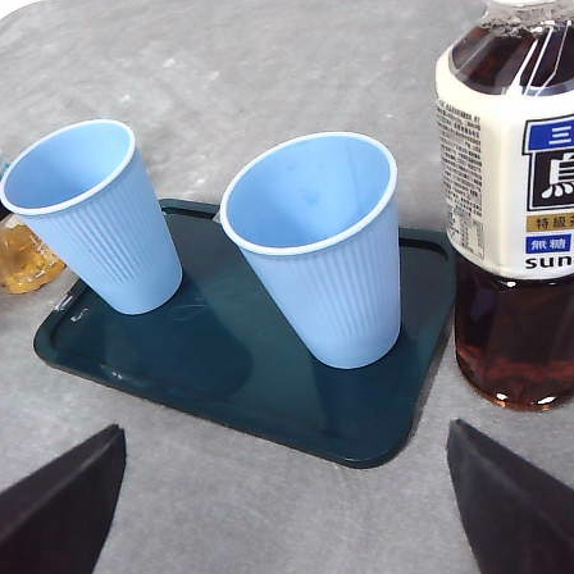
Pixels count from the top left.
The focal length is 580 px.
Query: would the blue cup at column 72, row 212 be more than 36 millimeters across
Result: yes
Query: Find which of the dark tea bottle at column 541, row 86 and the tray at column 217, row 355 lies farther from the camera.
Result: That would be the tray.
